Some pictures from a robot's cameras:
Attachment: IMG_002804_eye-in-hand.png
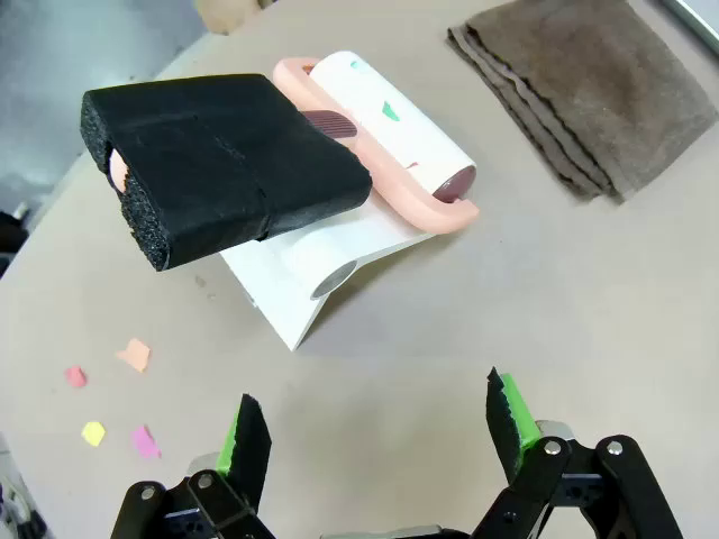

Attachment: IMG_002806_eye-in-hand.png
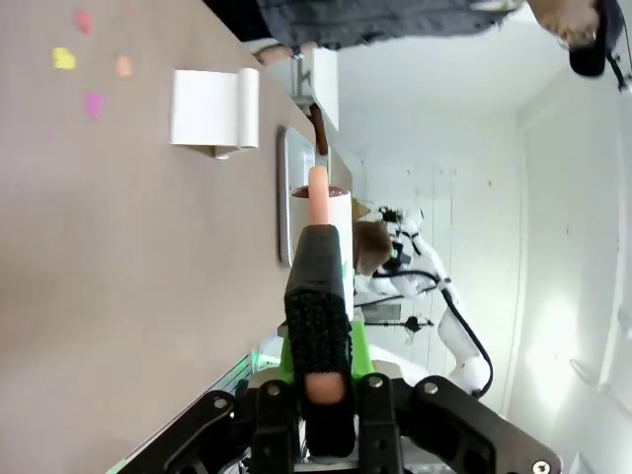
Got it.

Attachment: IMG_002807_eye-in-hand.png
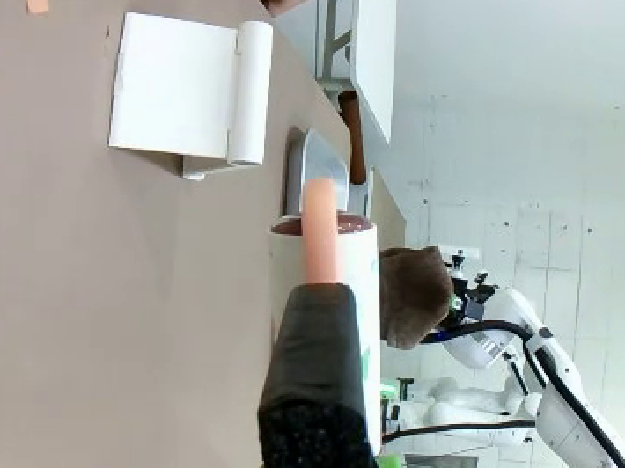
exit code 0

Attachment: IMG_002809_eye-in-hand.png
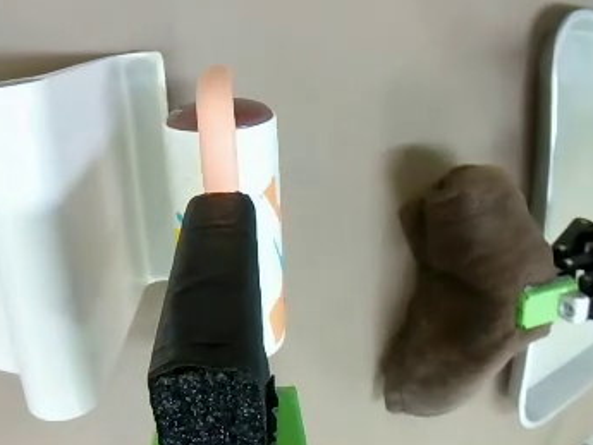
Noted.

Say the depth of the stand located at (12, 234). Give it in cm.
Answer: About 16.4 centimeters from the camera.
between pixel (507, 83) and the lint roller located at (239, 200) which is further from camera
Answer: Pixel (507, 83) sits farther back.
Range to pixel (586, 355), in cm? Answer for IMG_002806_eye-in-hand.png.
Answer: Roughly 208.1 centimeters from the viewpoint.
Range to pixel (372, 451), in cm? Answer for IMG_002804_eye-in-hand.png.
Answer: The depth is 23.2 centimeters.
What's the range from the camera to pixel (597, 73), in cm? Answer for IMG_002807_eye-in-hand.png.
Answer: 319.6 centimeters, roughly.
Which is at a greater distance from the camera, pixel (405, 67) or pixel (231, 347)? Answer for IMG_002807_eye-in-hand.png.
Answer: My answer is pixel (405, 67).
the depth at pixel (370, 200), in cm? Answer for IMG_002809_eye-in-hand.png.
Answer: It's 36.9 centimeters away.
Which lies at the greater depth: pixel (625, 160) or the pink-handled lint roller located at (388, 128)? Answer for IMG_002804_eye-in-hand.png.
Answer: That would be pixel (625, 160).
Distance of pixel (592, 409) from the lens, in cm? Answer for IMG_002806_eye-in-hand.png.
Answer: Somewhere near 188.2 centimeters.
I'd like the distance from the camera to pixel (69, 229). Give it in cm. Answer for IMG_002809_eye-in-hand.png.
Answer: I'd say 18.0 centimeters.
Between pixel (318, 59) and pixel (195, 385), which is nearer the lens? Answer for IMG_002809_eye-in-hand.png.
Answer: That would be pixel (195, 385).
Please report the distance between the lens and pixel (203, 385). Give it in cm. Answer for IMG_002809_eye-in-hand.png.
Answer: Maybe 9.9 centimeters.
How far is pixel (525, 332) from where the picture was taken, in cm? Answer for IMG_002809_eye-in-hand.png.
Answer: It's 33.6 centimeters away.
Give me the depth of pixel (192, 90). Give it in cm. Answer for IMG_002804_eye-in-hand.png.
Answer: It's about 13.4 centimeters away.
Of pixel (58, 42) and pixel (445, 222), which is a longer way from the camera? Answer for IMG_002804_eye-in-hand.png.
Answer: That would be pixel (58, 42).
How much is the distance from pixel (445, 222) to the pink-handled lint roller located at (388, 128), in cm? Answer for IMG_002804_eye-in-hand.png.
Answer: I'd say 5.5 centimeters.
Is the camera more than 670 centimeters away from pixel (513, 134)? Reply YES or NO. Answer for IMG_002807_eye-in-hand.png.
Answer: NO
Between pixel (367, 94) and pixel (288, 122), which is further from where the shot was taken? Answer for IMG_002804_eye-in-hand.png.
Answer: I think pixel (367, 94).
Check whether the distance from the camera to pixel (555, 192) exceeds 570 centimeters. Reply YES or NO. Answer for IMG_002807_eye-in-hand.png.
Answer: NO
